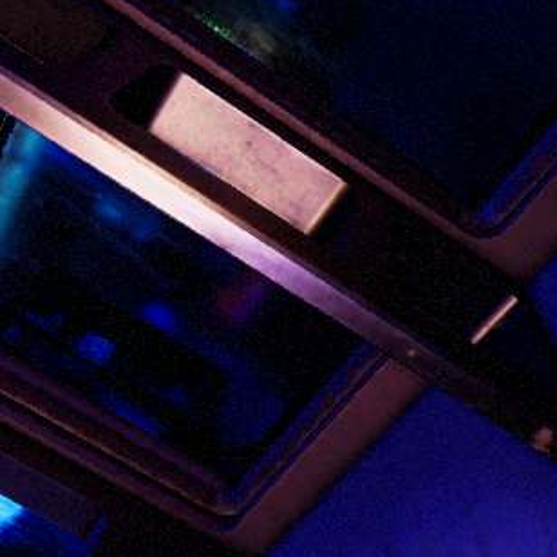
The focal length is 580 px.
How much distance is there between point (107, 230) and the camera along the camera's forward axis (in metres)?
1.59

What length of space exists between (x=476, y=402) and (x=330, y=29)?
84cm

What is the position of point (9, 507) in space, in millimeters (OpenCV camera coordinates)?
(-899, 744, 2187)

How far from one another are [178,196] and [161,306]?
33.6 inches

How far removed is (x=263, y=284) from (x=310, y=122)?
533mm

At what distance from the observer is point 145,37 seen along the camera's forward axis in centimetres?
111

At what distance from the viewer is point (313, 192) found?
1.18 metres

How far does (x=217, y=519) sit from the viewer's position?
1.86m

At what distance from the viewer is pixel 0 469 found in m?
1.72

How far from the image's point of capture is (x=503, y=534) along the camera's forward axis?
3.76 ft

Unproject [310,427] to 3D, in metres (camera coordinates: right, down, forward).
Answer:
(0.09, 0.39, 1.69)

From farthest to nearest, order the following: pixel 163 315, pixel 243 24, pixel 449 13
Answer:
pixel 163 315
pixel 243 24
pixel 449 13

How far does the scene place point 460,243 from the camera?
49.8 inches

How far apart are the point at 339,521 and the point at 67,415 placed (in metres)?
0.83

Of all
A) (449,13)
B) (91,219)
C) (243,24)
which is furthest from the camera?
(91,219)

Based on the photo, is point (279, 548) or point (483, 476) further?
point (279, 548)

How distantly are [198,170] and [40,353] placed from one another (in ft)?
3.78

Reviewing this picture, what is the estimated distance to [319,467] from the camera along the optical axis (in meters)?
1.65

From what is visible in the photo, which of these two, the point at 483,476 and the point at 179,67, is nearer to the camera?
the point at 179,67

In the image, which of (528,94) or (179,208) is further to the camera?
(528,94)

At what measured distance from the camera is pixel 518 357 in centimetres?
120

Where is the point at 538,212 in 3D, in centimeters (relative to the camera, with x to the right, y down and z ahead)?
(56, -15, 120)

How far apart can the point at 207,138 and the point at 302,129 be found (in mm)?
202
